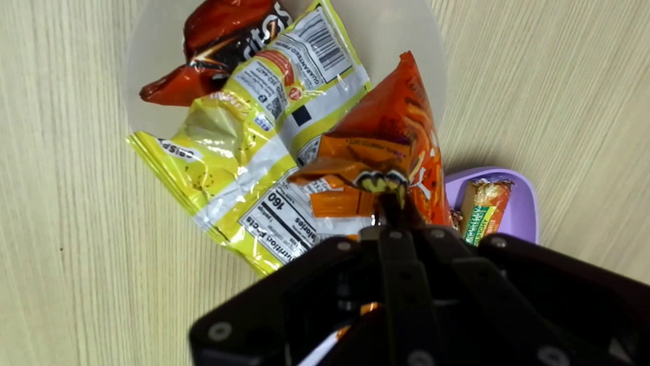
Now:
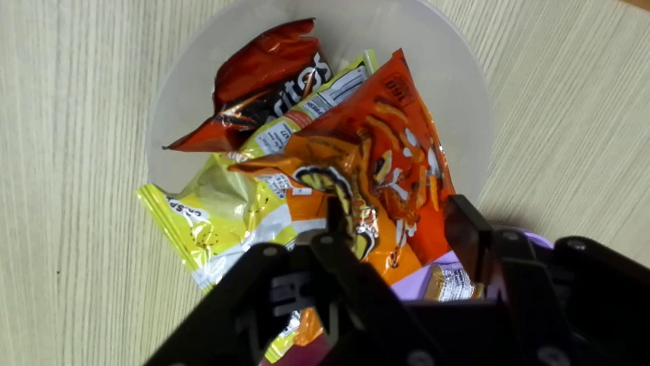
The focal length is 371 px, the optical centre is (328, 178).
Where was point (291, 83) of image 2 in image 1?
[257, 31]
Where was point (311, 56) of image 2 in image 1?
[271, 4]
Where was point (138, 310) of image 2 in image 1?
[142, 281]
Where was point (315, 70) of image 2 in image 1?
[277, 18]
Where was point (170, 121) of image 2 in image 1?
[146, 74]
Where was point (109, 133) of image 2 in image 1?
[93, 106]
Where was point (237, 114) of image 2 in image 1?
[209, 58]
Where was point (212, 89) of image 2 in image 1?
[182, 39]
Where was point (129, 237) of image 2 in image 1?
[125, 208]
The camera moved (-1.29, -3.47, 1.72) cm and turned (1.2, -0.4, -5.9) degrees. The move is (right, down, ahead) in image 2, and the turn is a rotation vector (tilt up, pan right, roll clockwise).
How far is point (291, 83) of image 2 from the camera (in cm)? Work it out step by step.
Same point in image 1: (257, 31)
Lens distortion: small
Without the rotation = (257, 31) rotated by (-1.2, 0.4, 5.9) degrees = (275, 34)
Parallax in y = 34 - 83 = -49 px
Pixels from centre = 34 - 178 = -144 px
Depth = (focal length * move down - pixels from centre * move ahead) / parallax = (371 * (-3.47) - (-144) * 1.72) / (-49) = (-1287.37 - (-247.68)) / (-49) = -1039.69 / (-49) = 21.2 cm
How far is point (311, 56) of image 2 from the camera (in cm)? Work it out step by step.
Same point in image 1: (271, 4)
Lens distortion: small
Without the rotation = (271, 4) rotated by (-1.2, 0.4, 5.9) degrees = (292, 9)
Parallax in y = 9 - 56 = -47 px
Pixels from centre = 9 - 178 = -169 px
Depth = (focal length * move down - pixels from centre * move ahead) / parallax = (371 * (-3.47) - (-169) * 1.72) / (-47) = (-1287.37 - (-290.68)) / (-47) = -996.69 / (-47) = 21.2 cm
